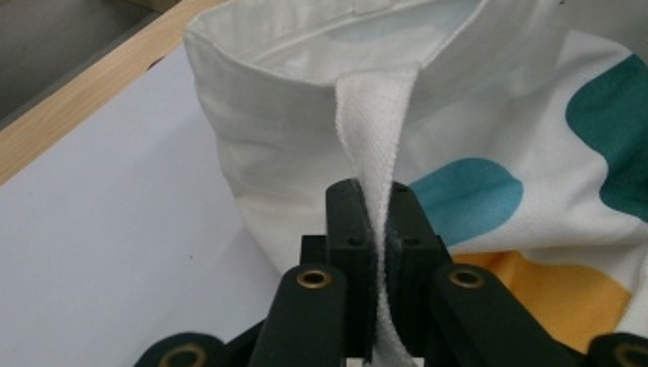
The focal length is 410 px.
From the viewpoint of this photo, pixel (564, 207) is 20.4 cm away.
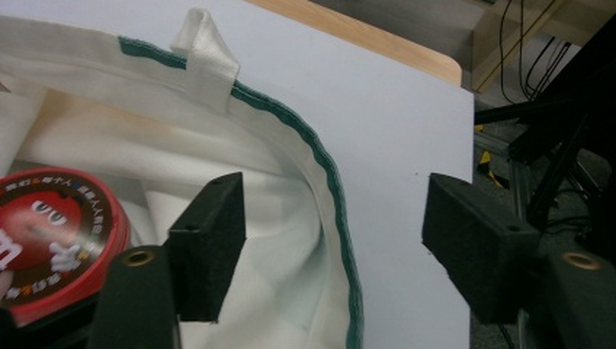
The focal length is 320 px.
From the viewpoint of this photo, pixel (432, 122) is 33.0 cm away.
